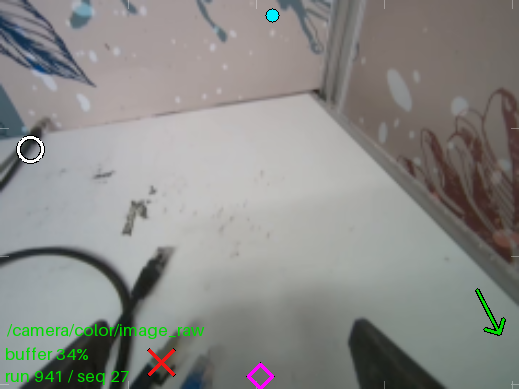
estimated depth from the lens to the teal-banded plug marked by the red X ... 6.0 in.
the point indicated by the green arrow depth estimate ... 7.1 in.
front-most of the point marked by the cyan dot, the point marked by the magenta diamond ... The point marked by the magenta diamond.
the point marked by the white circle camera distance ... 13.0 in.
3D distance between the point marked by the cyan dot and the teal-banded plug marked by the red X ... 18.2 in.
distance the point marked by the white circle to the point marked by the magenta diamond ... 16.8 in.
